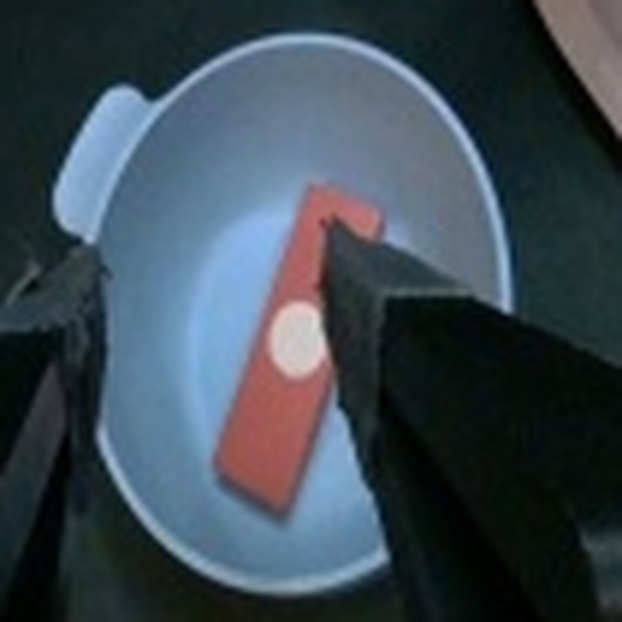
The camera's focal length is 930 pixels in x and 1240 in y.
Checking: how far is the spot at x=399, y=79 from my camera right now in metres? 0.265 metres
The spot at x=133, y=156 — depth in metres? 0.277 metres
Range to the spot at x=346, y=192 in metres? 0.307 metres
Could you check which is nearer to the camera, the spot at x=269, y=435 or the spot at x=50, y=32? the spot at x=269, y=435
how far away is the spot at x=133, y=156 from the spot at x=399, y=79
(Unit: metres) 0.081 metres
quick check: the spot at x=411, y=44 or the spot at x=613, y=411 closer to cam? the spot at x=613, y=411
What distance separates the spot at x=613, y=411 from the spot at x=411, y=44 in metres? 0.246 metres
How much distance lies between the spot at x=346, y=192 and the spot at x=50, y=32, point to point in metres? 0.139 metres
